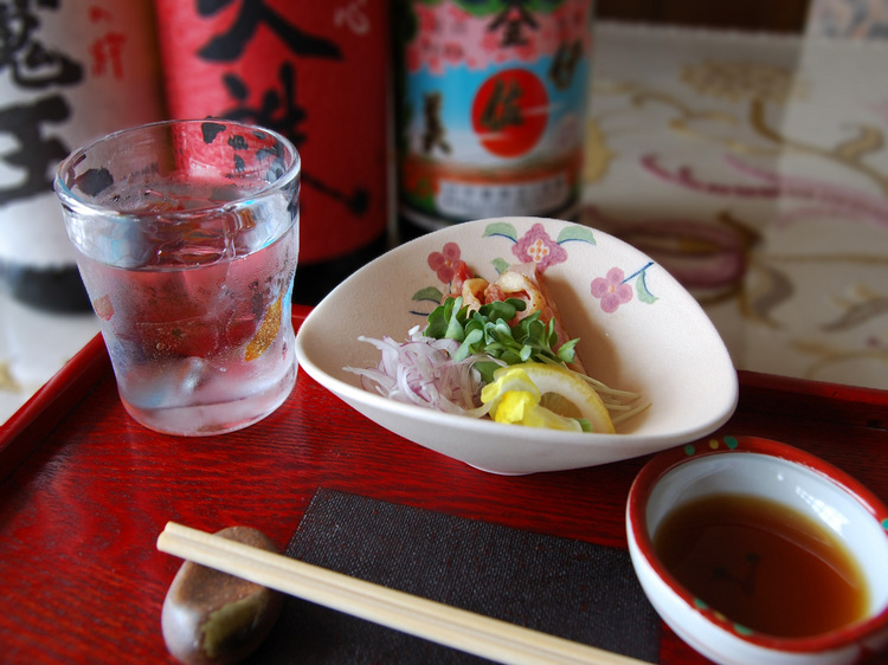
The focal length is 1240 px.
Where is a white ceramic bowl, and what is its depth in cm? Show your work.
Pixel: (605, 331)
Edges: (310, 317), (733, 367)
Span in the image = sqrt((733 - 310)**2 + (367 - 317)**2) = 426 px
Real span ~ 14.2 cm
Depth = focal length * real span / span in the image = 1240 * 14.2 / 426 = 41.3 cm
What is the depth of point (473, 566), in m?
0.363
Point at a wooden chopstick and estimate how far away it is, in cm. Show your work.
Pixel: (381, 604)
Edges: (158, 540), (637, 660)
Span in the image = sqrt((637 - 158)**2 + (660 - 540)**2) = 494 px
Real span ~ 13.5 cm
Depth = focal length * real span / span in the image = 1240 * 13.5 / 494 = 33.9 cm
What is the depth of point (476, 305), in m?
0.417
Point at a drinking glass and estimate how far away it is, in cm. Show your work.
Pixel: (190, 266)
Edges: (166, 122), (216, 432)
Span in the image = sqrt((216 - 166)**2 + (432 - 122)**2) = 314 px
Real span ~ 10.3 cm
Depth = focal length * real span / span in the image = 1240 * 10.3 / 314 = 40.7 cm
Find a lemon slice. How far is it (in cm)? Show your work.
Pixel: (549, 398)
Edges: (484, 386), (609, 414)
Span in the image = sqrt((609 - 484)**2 + (414 - 386)**2) = 128 px
Real span ~ 3.9 cm
Depth = focal length * real span / span in the image = 1240 * 3.9 / 128 = 37.8 cm
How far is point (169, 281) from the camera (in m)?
0.389
